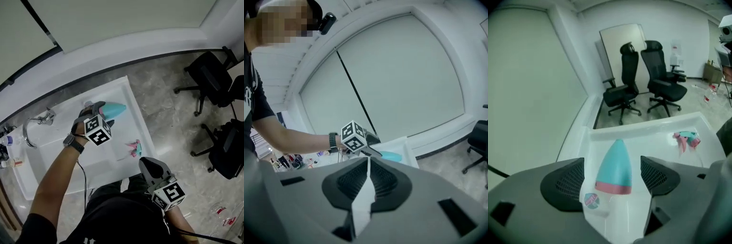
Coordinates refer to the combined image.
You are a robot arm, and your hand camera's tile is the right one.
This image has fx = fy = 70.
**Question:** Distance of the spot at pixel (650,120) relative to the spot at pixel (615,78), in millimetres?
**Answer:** 1349 millimetres

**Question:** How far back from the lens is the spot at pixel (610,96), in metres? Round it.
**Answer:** 1.21 metres

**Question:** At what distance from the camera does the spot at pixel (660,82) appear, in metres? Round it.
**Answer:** 0.73 metres

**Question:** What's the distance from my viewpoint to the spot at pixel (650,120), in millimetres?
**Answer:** 1238 millimetres

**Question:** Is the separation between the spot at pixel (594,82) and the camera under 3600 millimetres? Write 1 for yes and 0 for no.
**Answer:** 1

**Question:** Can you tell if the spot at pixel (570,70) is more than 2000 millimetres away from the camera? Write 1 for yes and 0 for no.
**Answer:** 0

